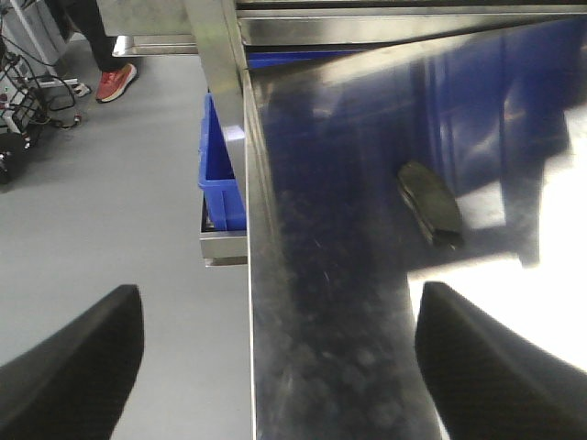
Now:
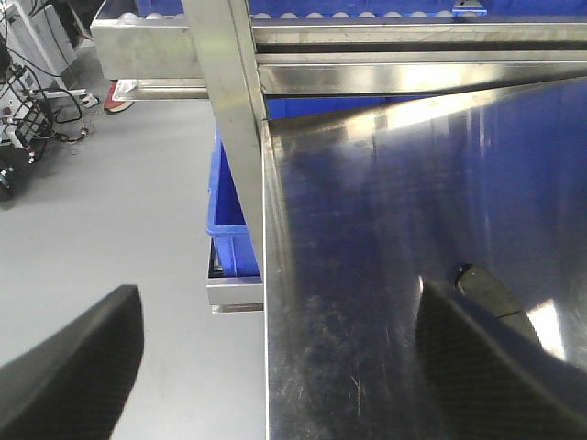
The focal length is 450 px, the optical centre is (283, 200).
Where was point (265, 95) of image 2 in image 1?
[245, 47]
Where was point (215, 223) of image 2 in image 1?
[206, 178]
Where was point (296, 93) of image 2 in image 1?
[272, 44]
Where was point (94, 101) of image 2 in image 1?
[86, 90]
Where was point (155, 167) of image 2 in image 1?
[147, 149]
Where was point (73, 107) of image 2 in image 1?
[66, 96]
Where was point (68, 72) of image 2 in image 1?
[60, 63]
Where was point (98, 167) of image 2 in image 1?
[92, 151]
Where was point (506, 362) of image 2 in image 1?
on the gripper
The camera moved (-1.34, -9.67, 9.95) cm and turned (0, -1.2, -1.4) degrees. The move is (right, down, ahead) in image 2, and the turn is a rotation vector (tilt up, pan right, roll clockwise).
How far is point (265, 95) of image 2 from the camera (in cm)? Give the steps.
Same point in image 1: (245, 47)
Lens distortion: small
Without the rotation = (245, 47) rotated by (0, 1.2, 1.4) degrees = (258, 46)
Disparity in y = 46 - 95 = -49 px
Pixels from centre = 46 - 200 = -154 px
Depth = (focal length * move down - pixels from centre * move ahead) / disparity = (450 * (-9.67) - (-154) * 9.95) / (-49) = (-4351.5 - (-1532.3)) / (-49) = -2819.2 / (-49) = 57.5 cm
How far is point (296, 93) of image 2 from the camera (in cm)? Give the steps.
Same point in image 1: (272, 44)
Lens distortion: small
Without the rotation = (272, 44) rotated by (0, 1.2, 1.4) degrees = (285, 44)
Disparity in y = 44 - 93 = -49 px
Pixels from centre = 44 - 200 = -156 px
Depth = (focal length * move down - pixels from centre * move ahead) / disparity = (450 * (-9.67) - (-156) * 9.95) / (-49) = (-4351.5 - (-1552.2)) / (-49) = -2799.3 / (-49) = 57.1 cm
